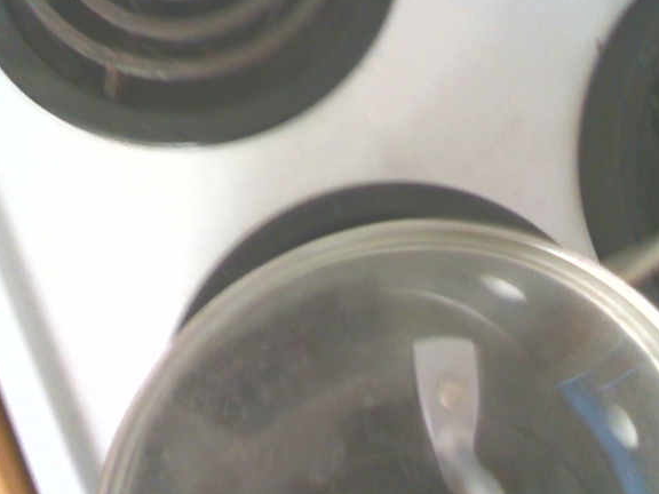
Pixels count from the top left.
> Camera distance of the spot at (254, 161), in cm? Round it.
Approximately 29 centimeters.
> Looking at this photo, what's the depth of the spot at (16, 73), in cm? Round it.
Approximately 28 centimeters.
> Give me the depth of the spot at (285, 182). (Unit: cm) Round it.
Looks like 29 centimeters.
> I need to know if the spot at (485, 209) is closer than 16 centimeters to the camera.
no
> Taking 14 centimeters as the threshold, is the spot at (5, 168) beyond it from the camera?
yes
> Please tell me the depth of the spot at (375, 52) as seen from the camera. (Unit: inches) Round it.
About 12 inches from the camera.
